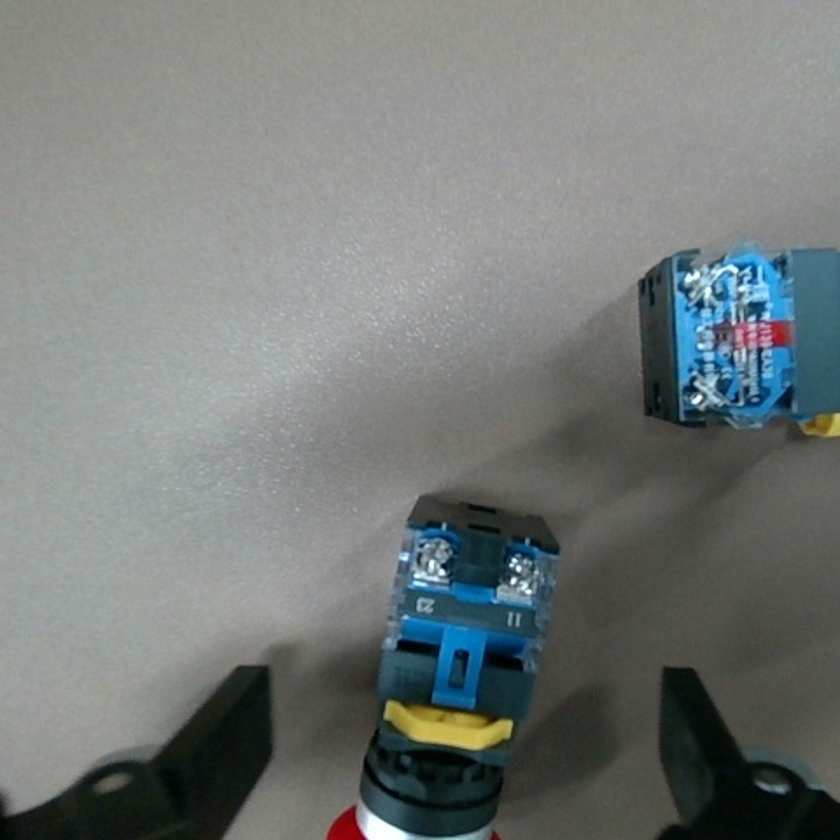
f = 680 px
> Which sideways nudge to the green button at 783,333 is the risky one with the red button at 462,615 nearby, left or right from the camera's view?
left
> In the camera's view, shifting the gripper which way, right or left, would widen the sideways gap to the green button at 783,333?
left
